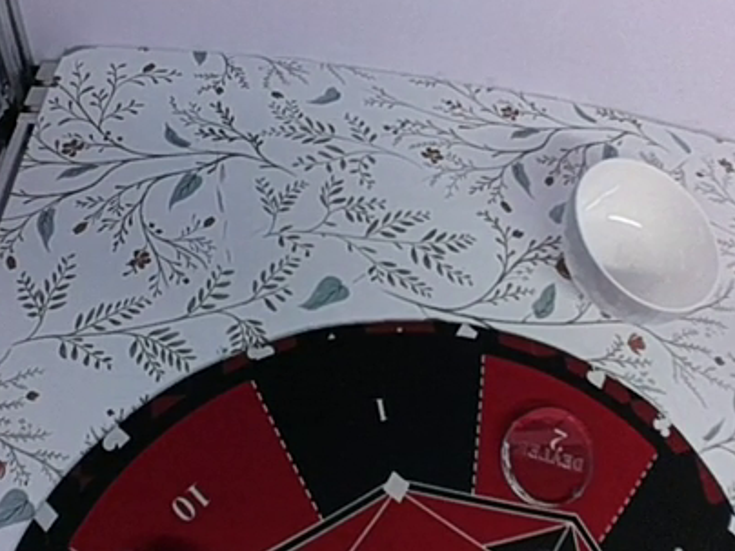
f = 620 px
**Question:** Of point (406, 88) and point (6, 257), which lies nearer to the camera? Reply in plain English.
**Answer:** That would be point (6, 257).

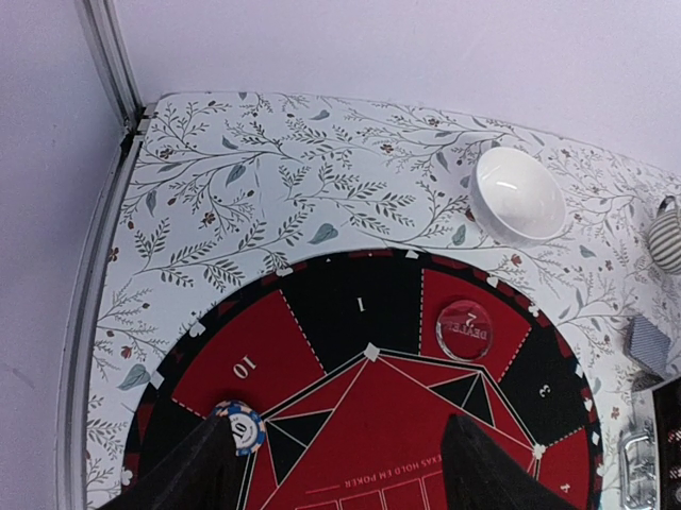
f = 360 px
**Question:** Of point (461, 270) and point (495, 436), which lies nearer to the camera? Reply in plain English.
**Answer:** That would be point (495, 436).

